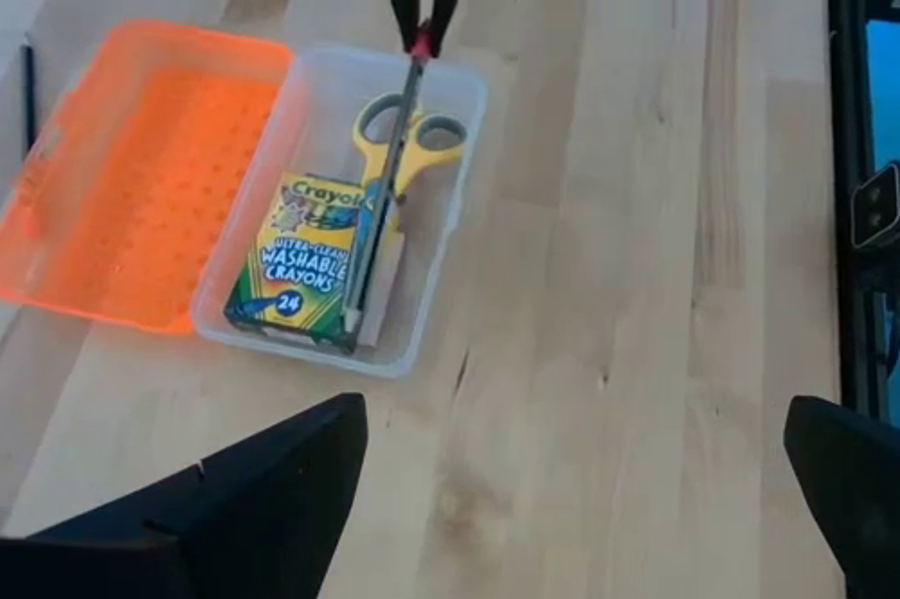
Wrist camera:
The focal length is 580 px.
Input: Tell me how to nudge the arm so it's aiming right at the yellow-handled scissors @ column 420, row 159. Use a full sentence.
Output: The in-plane displacement between the gripper axis and the yellow-handled scissors @ column 420, row 159 amounts to 7.6 cm left and 3.0 cm up.
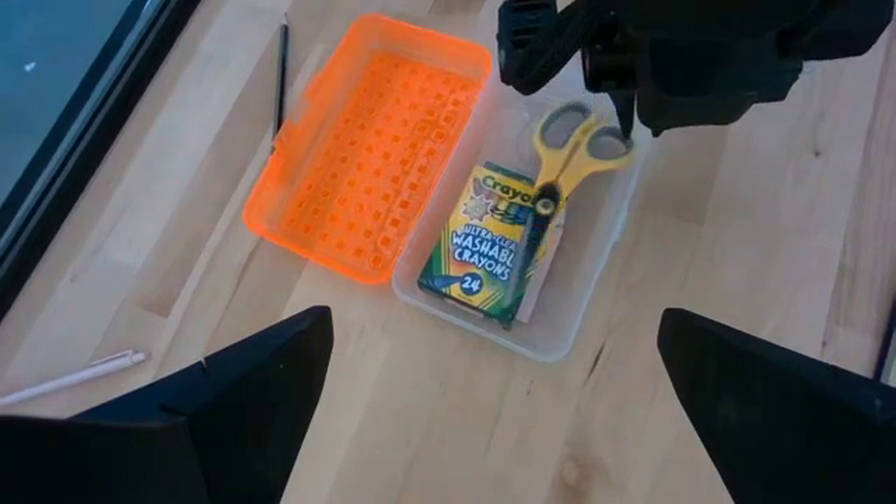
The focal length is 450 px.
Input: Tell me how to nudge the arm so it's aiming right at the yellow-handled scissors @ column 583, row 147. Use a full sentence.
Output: The in-plane displacement between the gripper axis and the yellow-handled scissors @ column 583, row 147 amounts to 8.8 cm right and 1.6 cm up.
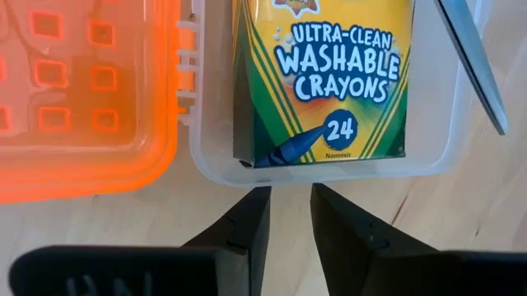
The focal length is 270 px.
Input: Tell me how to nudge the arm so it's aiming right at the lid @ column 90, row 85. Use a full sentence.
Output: The in-plane displacement between the gripper axis and the lid @ column 90, row 85 amounts to 7.9 cm left and 4.4 cm up.
